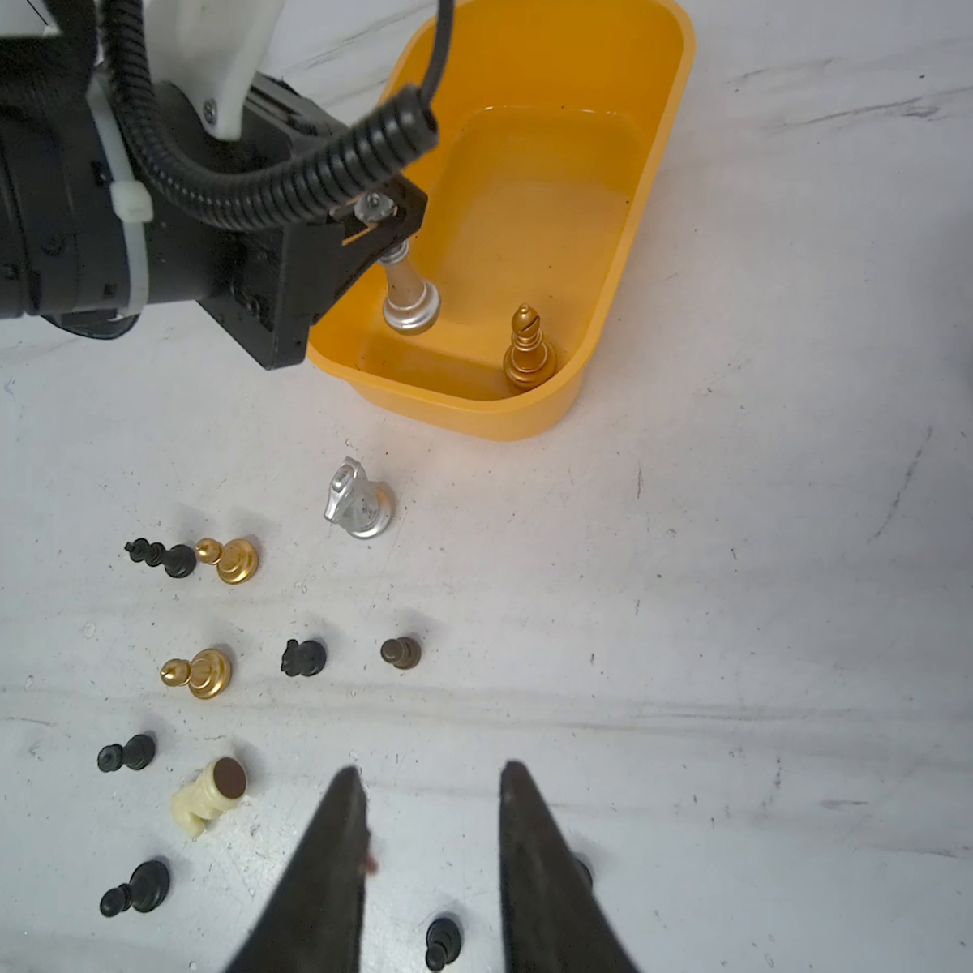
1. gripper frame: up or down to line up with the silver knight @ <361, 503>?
down
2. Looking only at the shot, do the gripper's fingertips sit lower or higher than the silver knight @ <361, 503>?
lower
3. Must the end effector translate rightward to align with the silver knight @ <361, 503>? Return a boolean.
false
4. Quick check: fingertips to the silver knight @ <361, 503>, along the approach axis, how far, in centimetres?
about 18.8 centimetres
